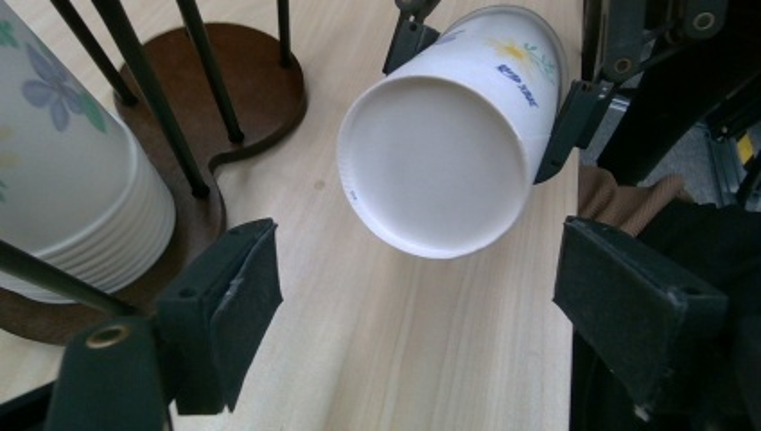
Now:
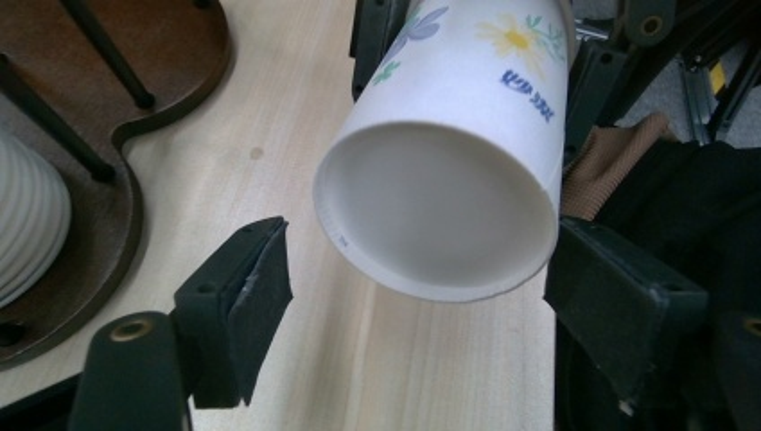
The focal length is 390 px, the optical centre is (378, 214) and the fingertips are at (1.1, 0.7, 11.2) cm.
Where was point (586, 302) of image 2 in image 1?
[598, 305]
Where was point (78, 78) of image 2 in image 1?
[187, 116]
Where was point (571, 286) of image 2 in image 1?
[583, 288]
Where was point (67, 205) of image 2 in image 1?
[173, 213]
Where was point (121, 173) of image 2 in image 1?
[214, 192]
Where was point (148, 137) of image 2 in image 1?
[234, 165]
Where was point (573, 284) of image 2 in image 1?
[585, 286]
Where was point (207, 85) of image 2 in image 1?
[284, 128]
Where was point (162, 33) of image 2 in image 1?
[253, 85]
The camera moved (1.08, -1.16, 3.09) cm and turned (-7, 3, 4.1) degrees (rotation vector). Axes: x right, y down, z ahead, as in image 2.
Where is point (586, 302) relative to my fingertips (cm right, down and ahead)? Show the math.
Match in image 1: (598, 305)
Lens distortion: small
With the camera's turn undone = (598, 305) rotated by (7, -3, -4.1) degrees = (572, 240)
Shift in y = 240 - 302 = -62 px
Pixels from centre = 240 - 214 = 26 px
Depth = (focal length · move down - pixels from centre · move ahead) / shift = (390 · (-1.16) - 26 · 3.09) / (-62) = (-452.4 - 80.34) / (-62) = -532.74 / (-62) = 8.6 cm
Right of the camera = (x - centre x) · depth / focal length = (586 - 378) · 8.6 / 390 = 4.6 cm
Down from the camera = (y - centre y) · depth / focal length = (302 - 214) · 8.6 / 390 = 1.9 cm
From the fingertips = (right, down, depth) - fingertips = (4.6, 1.9, 8.6) - (1.1, 0.7, 11.2) = (3.5, 1.2, -2.6) cm
Would the fingertips close on that exact spot? maybe
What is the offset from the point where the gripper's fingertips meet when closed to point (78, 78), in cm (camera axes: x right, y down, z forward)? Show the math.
Match in image 1: (187, 116)
Lens distortion: small
With the camera's turn undone = (187, 116) rotated by (7, -3, -4.1) degrees = (144, 76)
Shift in x = 144 - 78 = 66 px
Pixels from centre = 144 - 378 = -234 px
Depth = (focal length · move right - pixels from centre · move ahead) / shift = (390 · 1.08 - (-234) · 3.09) / 66 = (421.2 - (-723.06)) / 66 = 1144.26 / 66 = 17.3 cm
Right of the camera ≈ -13.5 cm
Down from the camera ≈ -6.1 cm
From the fingertips = (right, down, depth) - fingertips = (-13.5, -6.1, 17.3) - (1.1, 0.7, 11.2) = (-14.6, -6.8, 6.1) cm
Would the fingertips close on that exact spot? no
